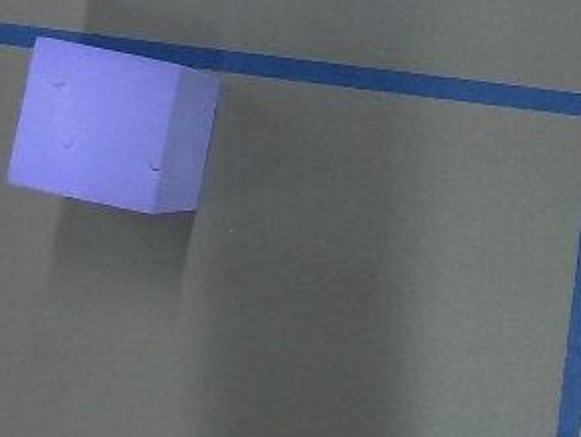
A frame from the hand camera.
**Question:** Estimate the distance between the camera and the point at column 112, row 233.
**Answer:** The camera is 43.5 centimeters from the point at column 112, row 233.

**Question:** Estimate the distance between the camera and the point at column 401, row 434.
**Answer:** The camera is 41.4 centimeters from the point at column 401, row 434.

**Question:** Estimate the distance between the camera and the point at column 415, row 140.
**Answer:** The camera is 40.9 centimeters from the point at column 415, row 140.

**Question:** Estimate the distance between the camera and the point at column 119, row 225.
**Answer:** The camera is 43.4 centimeters from the point at column 119, row 225.

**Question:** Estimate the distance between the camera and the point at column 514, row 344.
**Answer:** The camera is 40.4 centimeters from the point at column 514, row 344.

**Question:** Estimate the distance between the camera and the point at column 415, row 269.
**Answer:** The camera is 41.1 centimeters from the point at column 415, row 269.

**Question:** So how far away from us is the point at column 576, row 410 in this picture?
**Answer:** The camera is 40.0 centimeters from the point at column 576, row 410.

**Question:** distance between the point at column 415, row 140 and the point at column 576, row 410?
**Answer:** Straight line: 13.8 centimeters.

